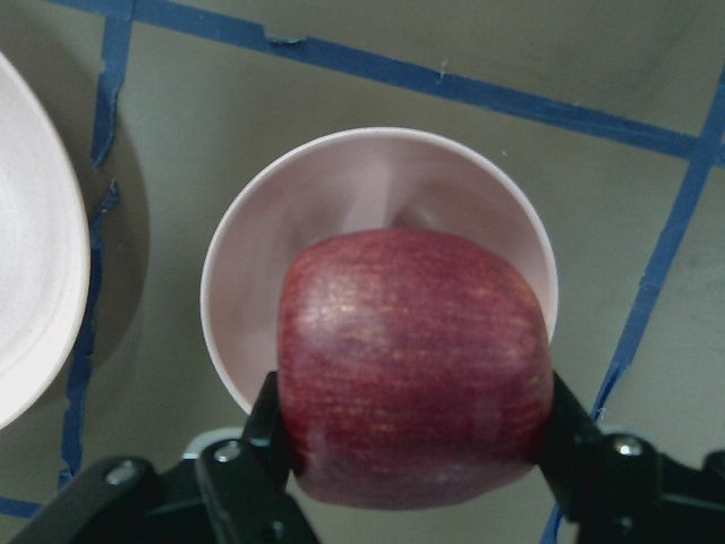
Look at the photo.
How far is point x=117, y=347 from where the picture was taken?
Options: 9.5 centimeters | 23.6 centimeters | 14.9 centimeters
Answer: 23.6 centimeters
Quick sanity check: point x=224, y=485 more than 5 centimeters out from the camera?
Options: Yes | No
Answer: Yes
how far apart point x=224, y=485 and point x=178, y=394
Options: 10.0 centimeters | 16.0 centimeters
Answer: 16.0 centimeters
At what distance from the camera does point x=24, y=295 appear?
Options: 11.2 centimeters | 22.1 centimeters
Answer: 22.1 centimeters
